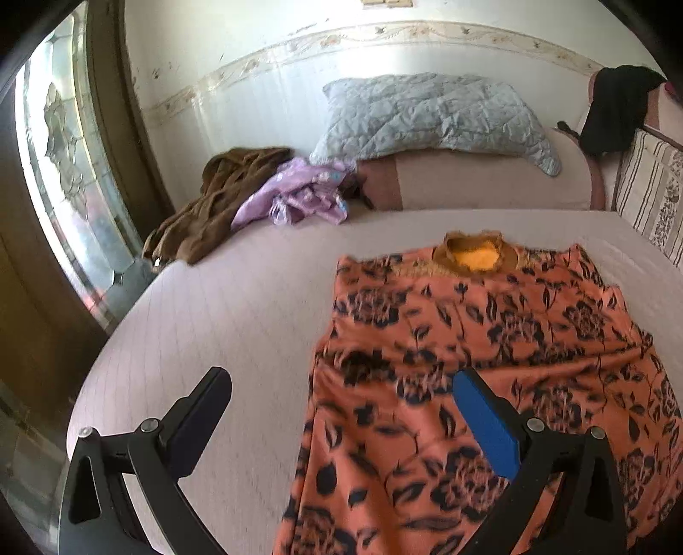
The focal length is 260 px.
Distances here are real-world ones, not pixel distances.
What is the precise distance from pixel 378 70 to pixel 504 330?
866 mm

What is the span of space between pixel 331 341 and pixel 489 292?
217 millimetres

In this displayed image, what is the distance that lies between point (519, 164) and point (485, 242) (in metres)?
0.332

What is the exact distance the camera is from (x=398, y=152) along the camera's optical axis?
56.7 centimetres

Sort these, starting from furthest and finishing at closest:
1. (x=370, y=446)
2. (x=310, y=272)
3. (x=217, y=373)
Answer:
(x=310, y=272)
(x=370, y=446)
(x=217, y=373)

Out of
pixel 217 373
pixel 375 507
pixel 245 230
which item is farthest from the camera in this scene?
pixel 245 230

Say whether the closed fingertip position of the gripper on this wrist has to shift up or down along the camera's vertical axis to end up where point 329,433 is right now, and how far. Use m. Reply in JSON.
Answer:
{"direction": "down", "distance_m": 0.093}

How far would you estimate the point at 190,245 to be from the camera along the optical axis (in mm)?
572

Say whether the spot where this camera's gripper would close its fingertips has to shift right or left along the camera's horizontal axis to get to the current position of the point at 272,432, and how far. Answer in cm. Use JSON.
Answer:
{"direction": "left", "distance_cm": 6.8}

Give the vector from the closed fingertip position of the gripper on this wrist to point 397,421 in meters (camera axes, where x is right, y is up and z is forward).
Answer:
(0.053, -0.085, 0.089)

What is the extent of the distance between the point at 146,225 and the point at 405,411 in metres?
1.138

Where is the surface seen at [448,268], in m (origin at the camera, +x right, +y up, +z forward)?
(0.169, 0.038, 0.384)

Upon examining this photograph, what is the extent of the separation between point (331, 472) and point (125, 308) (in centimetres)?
98.7

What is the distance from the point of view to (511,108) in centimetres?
42.4

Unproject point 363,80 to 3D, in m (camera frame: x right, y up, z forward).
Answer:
(0.071, 0.640, 0.594)

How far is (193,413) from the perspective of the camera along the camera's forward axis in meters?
0.072

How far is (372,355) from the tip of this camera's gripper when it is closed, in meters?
0.144

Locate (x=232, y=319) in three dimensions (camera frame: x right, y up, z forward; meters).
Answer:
(-0.171, -0.042, 0.387)

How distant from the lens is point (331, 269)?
17.58 inches

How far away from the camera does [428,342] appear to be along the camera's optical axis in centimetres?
27.0

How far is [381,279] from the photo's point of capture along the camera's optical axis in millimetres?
377

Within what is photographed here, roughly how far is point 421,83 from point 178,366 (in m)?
0.863

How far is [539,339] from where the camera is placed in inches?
9.28

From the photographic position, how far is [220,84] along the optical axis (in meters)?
0.690

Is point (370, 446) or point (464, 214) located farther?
point (464, 214)

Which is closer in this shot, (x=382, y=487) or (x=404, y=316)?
(x=382, y=487)
